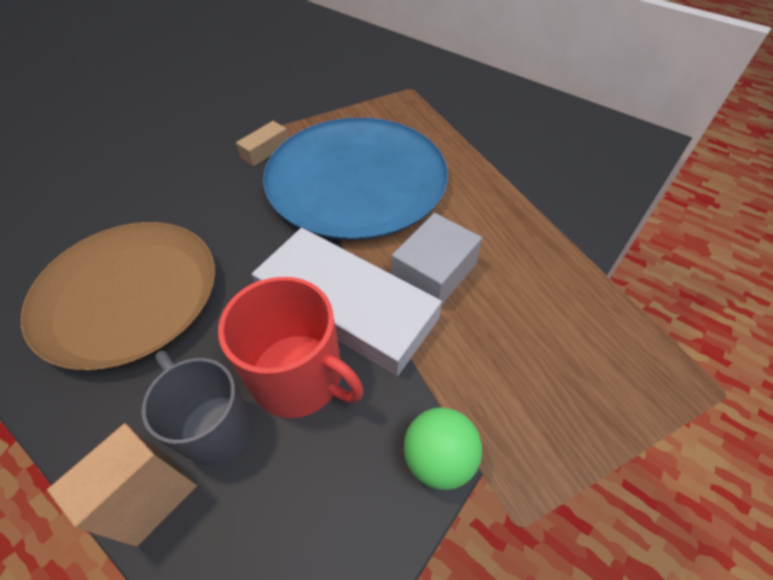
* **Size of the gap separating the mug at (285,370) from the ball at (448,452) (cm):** 4.9
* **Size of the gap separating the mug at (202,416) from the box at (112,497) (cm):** 0.7
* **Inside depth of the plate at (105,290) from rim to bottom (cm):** 2.0
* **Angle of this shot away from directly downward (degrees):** 37
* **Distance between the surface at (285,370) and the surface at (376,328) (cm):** 12.5
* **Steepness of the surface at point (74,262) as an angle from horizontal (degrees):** 43
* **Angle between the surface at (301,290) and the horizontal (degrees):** 89
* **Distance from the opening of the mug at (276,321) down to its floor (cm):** 9.8
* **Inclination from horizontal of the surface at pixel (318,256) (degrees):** 0
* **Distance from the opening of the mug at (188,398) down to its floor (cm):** 7.1
